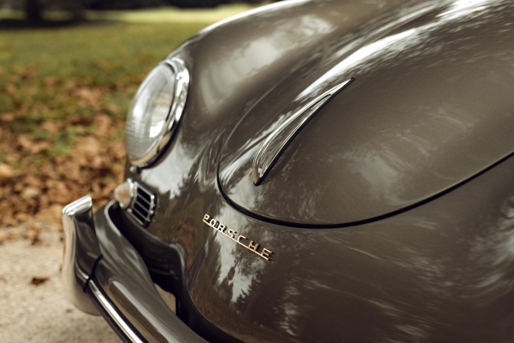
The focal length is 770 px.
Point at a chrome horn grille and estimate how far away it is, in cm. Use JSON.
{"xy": [142, 204], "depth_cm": 128.9}
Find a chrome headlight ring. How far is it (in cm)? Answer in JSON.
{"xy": [170, 117], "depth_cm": 131.9}
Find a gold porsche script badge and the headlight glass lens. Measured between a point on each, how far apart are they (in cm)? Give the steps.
Gold porsche script badge: at (238, 239), depth: about 107.6 cm
Headlight glass lens: at (149, 112), depth: about 134.4 cm
Offset across the image: about 25.6 cm
Depth offset = 134.4 - 107.6 = 26.8 cm
Distance = sqrt(offset across the image^2 + depth offset^2) = sqrt(25.6^2 + 26.8^2) = 37.1 cm
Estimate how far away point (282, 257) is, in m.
1.029
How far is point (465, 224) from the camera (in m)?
0.964
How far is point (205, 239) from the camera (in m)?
1.130
